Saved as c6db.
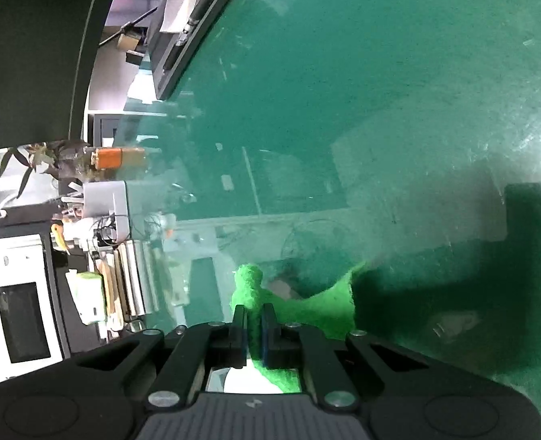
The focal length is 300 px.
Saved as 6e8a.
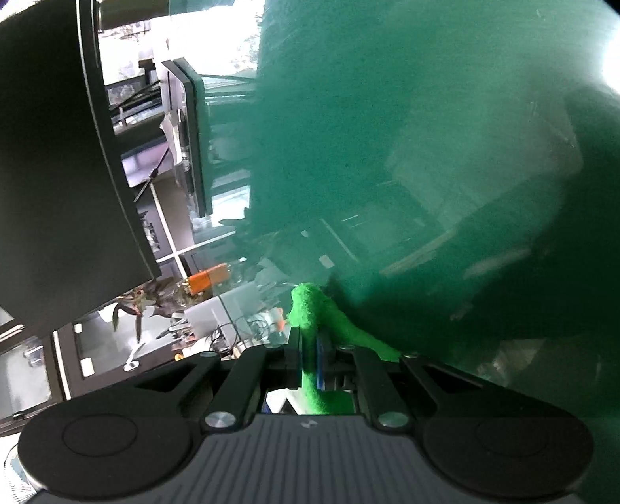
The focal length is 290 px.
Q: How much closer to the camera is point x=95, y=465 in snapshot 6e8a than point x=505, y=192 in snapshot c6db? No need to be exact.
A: 6cm
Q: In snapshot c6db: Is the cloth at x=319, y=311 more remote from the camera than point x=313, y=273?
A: no
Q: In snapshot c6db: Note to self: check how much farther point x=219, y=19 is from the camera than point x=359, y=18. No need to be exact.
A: 11cm
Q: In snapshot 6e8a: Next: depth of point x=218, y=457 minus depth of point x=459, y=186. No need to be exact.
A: -4cm
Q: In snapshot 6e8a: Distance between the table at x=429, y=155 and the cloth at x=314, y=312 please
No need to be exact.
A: 9cm
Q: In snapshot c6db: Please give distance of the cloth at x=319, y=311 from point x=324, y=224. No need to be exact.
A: 6cm
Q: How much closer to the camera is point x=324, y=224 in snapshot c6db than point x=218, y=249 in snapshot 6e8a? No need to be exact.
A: 28cm
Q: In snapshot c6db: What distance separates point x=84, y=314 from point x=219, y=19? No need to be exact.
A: 58cm
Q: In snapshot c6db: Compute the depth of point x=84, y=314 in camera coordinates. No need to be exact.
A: 51cm
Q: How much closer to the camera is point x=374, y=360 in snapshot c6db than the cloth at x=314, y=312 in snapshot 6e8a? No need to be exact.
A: 8cm
